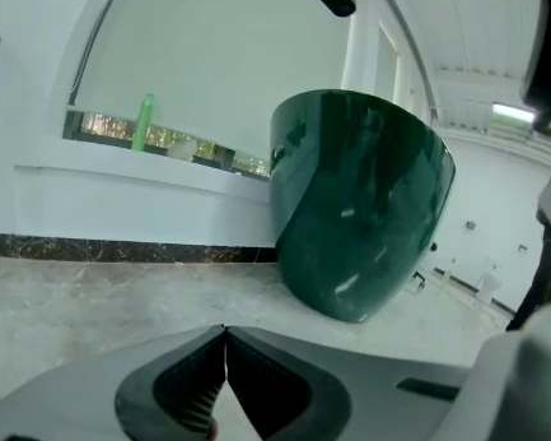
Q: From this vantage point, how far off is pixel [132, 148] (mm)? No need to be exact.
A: approximately 557 mm
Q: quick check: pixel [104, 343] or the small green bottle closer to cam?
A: pixel [104, 343]
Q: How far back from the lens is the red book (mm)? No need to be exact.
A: no red book in view
